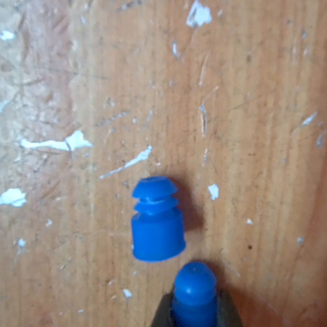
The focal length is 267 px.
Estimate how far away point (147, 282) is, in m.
0.098
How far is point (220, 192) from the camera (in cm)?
9.1
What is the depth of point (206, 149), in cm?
8.7
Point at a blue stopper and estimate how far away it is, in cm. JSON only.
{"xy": [194, 310], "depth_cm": 8.4}
